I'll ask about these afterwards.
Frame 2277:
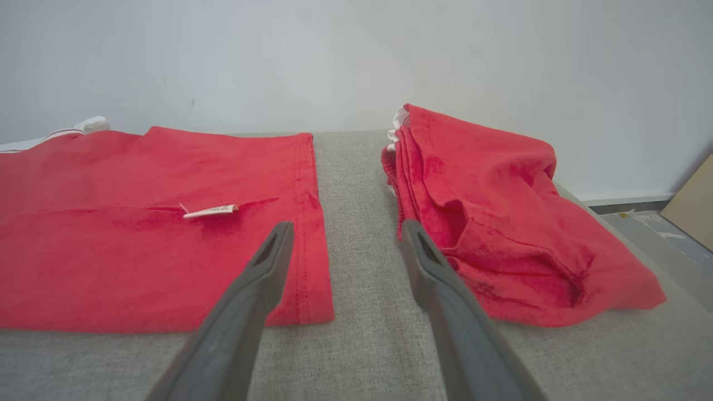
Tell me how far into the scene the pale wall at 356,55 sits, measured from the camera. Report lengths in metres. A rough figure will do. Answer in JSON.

{"result_m": 0.43}

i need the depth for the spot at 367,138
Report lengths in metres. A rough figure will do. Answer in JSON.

{"result_m": 0.34}

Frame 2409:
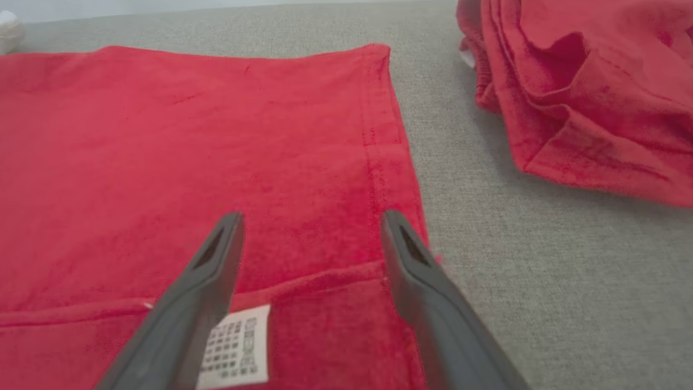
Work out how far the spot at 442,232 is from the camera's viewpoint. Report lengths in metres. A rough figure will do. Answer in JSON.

{"result_m": 0.14}

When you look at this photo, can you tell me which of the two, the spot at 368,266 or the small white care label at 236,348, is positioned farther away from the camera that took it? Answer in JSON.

{"result": "spot at 368,266"}

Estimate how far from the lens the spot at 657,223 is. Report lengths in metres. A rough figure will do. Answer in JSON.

{"result_m": 0.15}

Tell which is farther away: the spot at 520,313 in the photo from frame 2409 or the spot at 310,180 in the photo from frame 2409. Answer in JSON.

{"result": "spot at 310,180 in the photo from frame 2409"}

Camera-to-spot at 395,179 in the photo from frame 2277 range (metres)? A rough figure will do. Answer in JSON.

{"result_m": 0.21}

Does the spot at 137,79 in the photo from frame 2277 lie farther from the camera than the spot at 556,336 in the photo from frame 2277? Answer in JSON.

{"result": true}

